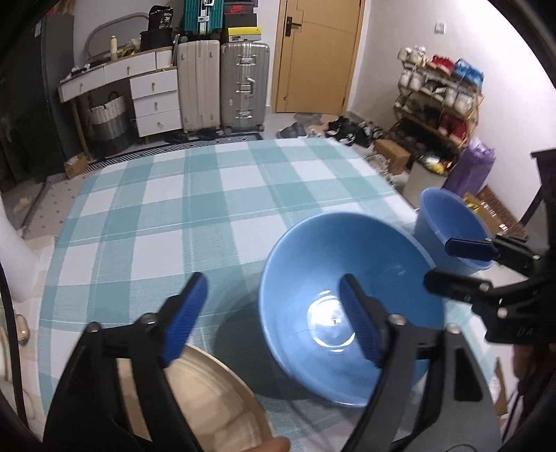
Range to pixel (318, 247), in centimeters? 24.1 cm
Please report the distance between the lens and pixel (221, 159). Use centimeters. 51.7 cm
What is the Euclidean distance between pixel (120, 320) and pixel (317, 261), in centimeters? 29.1 cm
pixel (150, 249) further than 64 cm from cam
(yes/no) no
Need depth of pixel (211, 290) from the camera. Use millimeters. 280 mm
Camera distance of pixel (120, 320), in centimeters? 22.0 cm
